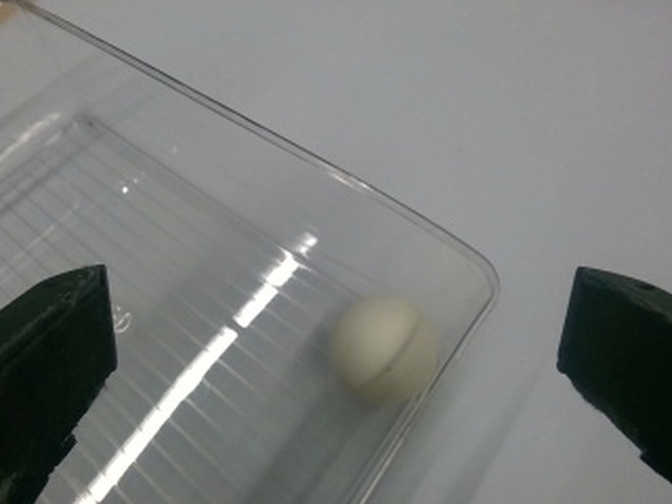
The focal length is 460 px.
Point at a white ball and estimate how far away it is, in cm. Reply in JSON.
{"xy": [383, 343], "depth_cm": 16.1}
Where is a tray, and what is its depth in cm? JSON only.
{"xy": [85, 166], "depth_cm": 26.7}
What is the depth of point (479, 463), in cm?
18.0
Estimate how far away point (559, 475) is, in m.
0.175
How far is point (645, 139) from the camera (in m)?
0.247
